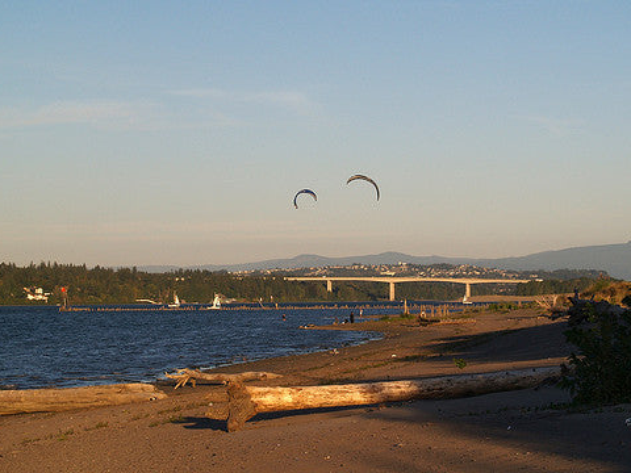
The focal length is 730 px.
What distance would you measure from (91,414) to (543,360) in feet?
47.5

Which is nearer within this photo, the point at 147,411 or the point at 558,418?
the point at 558,418

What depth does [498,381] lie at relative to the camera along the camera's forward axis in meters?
17.3

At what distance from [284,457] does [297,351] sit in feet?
141

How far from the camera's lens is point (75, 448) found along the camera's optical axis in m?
16.0

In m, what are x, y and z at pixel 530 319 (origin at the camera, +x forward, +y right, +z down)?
(66.28, 19.60, 7.63)

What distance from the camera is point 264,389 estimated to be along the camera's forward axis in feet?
51.1

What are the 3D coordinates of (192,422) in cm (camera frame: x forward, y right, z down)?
(1735, -291, 441)

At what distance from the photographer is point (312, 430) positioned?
13690 mm

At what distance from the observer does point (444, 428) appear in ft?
41.3

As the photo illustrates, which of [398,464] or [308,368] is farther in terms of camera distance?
[308,368]

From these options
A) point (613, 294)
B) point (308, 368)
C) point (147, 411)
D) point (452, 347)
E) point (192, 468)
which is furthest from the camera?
point (613, 294)

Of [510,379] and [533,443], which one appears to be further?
[510,379]

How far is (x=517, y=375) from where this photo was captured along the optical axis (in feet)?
57.7

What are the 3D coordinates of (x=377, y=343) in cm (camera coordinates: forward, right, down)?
(5648, 484, 831)

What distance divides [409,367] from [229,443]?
17111mm

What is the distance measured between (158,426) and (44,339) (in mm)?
67600

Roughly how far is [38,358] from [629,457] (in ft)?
167

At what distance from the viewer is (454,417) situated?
45.0 feet

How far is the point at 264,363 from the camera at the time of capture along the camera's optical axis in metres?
42.3

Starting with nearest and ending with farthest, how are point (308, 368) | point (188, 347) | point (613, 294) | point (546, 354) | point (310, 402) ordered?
point (310, 402) < point (546, 354) < point (308, 368) < point (613, 294) < point (188, 347)

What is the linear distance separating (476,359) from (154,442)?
62.7 feet

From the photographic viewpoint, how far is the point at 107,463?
45.9ft
